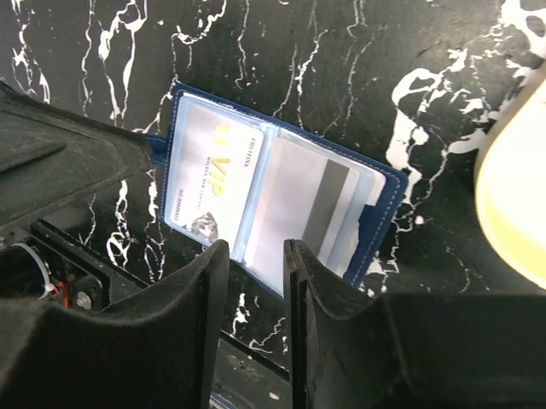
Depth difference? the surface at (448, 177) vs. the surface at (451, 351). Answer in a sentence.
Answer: My estimate is 13.2 cm.
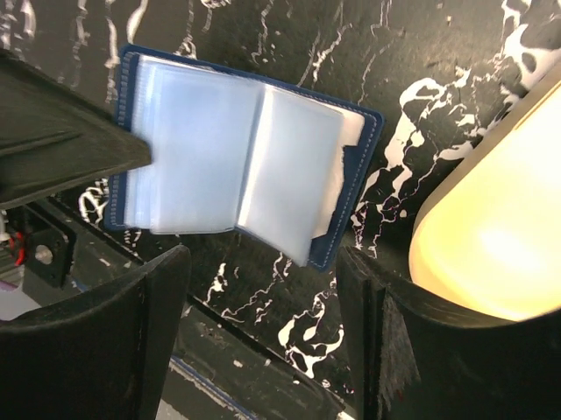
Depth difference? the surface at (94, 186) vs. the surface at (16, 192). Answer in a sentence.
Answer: My estimate is 13.1 cm.
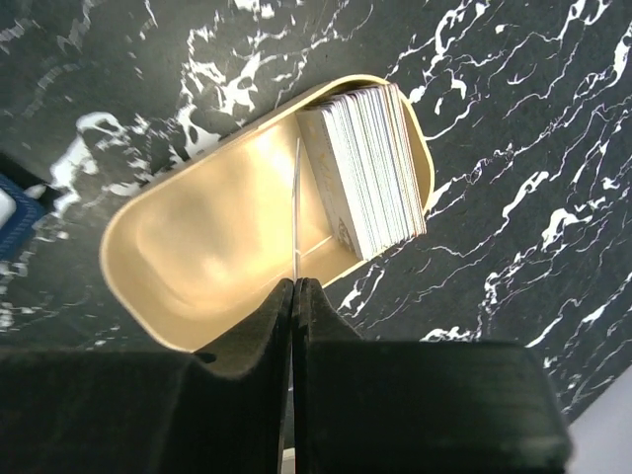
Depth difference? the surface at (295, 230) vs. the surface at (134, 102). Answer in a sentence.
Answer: My estimate is 4.6 cm.
